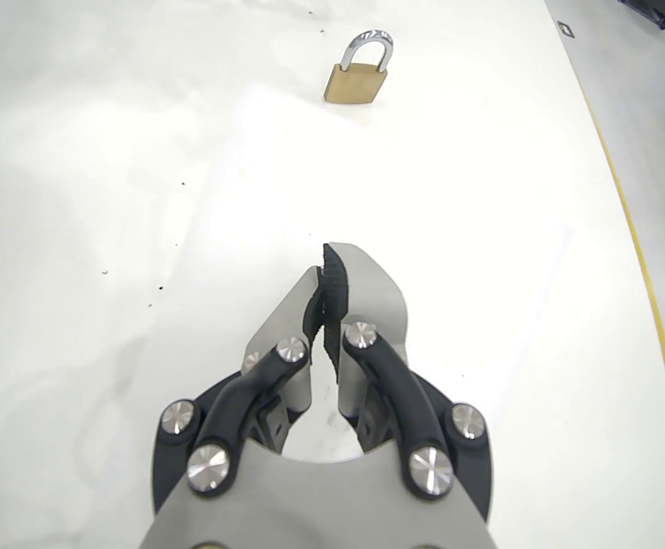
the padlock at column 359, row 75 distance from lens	232 millimeters
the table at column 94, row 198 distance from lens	180 millimeters
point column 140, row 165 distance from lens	193 millimeters
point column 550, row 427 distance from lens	246 millimeters
